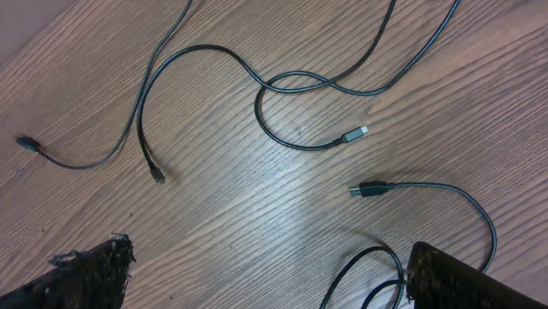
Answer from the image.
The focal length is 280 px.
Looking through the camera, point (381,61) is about 33 centimeters away.
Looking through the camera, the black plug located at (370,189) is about 31 centimeters away.
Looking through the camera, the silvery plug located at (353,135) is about 32 centimeters away.
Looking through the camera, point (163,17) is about 38 centimeters away.
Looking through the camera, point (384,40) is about 33 centimeters away.
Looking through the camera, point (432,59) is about 32 centimeters away.
